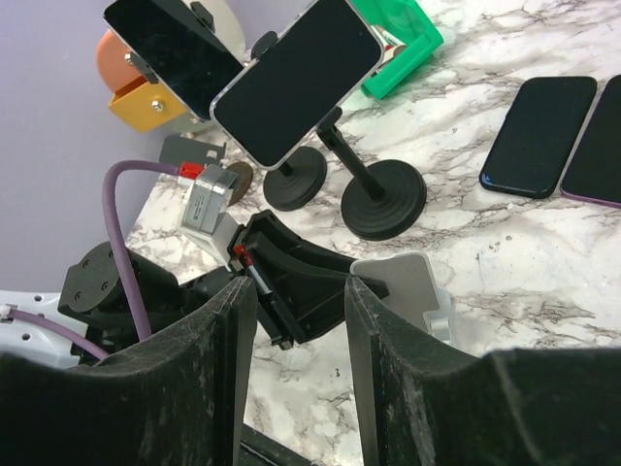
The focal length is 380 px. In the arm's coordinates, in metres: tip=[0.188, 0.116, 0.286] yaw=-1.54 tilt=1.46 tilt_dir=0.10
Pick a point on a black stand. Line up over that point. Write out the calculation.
Black stand: at (292, 184)
Spot straight below the gripper: (465, 393)
Offset right in the image ≈ -0.180 m
Offset up in the image ≈ 0.310 m
Image right, in the arm's axes = (cos(yaw), sin(yaw)) = (cos(-1.54), sin(-1.54)) = (0.031, -1.000)
Image up, in the arm's axes = (-sin(yaw), cos(yaw)) = (1.000, 0.031)
Move = offset right · image right + offset up · image up = -0.180 · (0.031, -1.000) + 0.310 · (1.000, 0.031) = (0.304, 0.190) m
New position = tip + move = (0.188, 0.116) + (0.304, 0.190) = (0.492, 0.306) m
Length of the move = √(0.304² + 0.190²) = 0.358 m
Lined up before moving (within 0.02 m)? 0.358 ≥ 0.02, so no
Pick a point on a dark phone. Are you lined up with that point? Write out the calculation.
Dark phone: at (534, 145)
Spot straight below the gripper: (465, 393)
Offset right in the image ≈ 0.127 m
Offset up in the image ≈ 0.234 m
Image right, in the arm's axes = (cos(yaw), sin(yaw)) = (cos(-1.54), sin(-1.54)) = (0.031, -1.000)
Image up, in the arm's axes = (-sin(yaw), cos(yaw)) = (1.000, 0.031)
Move = offset right · image right + offset up · image up = 0.127 · (0.031, -1.000) + 0.234 · (1.000, 0.031) = (0.238, -0.120) m
New position = tip + move = (0.188, 0.116) + (0.238, -0.120) = (0.426, -0.004) m
Length of the move = √(0.238² + (-0.120)²) = 0.267 m
Lined up (within 0.02 m)? 0.267 ≥ 0.02, so no
